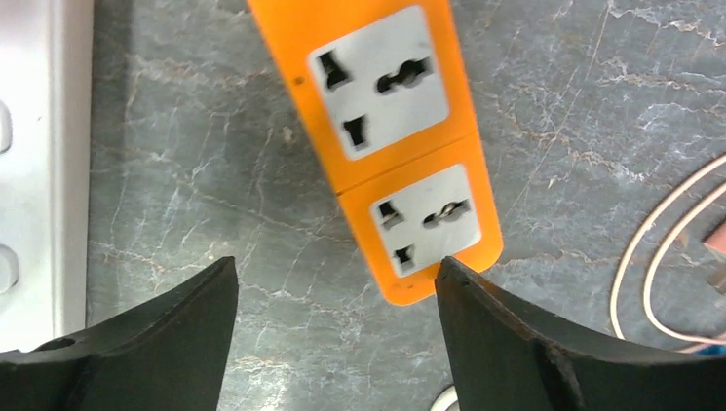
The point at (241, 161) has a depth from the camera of 14.9 centimetres.
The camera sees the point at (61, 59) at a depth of 9.8 centimetres.
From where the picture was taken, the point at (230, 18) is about 12.9 centimetres away.
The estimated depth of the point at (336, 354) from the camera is 20.2 centimetres.
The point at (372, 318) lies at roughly 19.7 centimetres from the camera.
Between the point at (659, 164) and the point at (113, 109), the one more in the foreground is the point at (113, 109).
